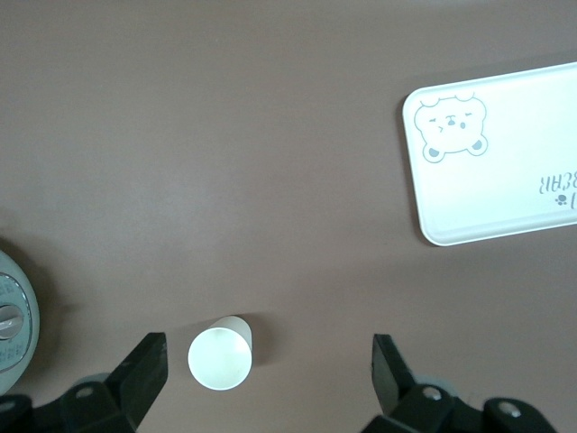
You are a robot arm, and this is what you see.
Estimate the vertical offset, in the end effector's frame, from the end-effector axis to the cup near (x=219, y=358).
Down: 12.7 centimetres

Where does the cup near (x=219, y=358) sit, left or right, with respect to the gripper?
Left

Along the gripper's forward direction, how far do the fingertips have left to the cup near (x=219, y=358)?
About 24.6 centimetres

